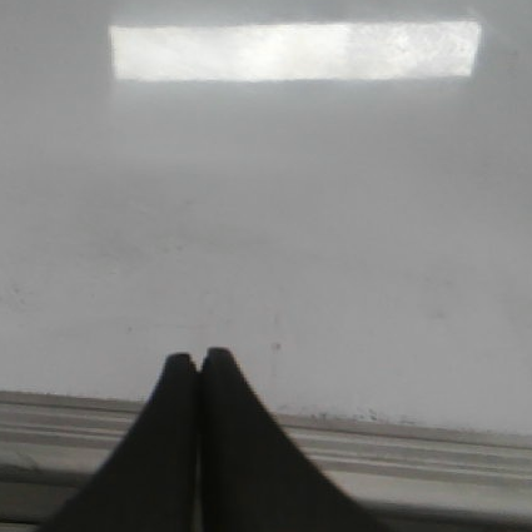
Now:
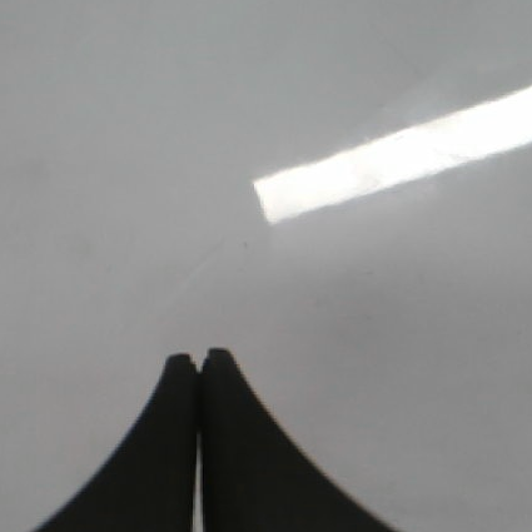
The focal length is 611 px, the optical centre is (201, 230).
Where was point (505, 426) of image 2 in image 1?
[348, 181]
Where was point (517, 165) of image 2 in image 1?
out of view
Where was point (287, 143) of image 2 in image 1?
out of view
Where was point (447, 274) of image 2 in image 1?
out of view
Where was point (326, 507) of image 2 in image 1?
on the gripper
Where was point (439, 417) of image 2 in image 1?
[274, 155]
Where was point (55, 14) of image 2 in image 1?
out of view
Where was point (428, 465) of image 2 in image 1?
[242, 208]
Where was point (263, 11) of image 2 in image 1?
out of view
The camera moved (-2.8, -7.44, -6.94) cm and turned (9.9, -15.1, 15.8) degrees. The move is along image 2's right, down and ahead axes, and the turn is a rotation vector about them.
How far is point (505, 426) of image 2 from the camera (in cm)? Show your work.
Same point in image 1: (348, 181)
Lens distortion: small
Without the rotation = (348, 181) rotated by (-9.9, 15.1, -15.8) degrees = (525, 221)
Parallax in y = 221 - 426 = -205 px
Pixels from centre = 221 - 230 = -9 px
Depth = (focal length * move down - pixels from centre * move ahead) / parallax = (611 * (-7.44) - (-9) * (-6.94)) / (-205) = (-4545.84 - 62.46) / (-205) = -4608.3 / (-205) = 22.5 cm
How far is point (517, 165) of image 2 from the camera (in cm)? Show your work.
Same point in image 1: out of view, so can't triangulate
Depth: about 24.9 cm
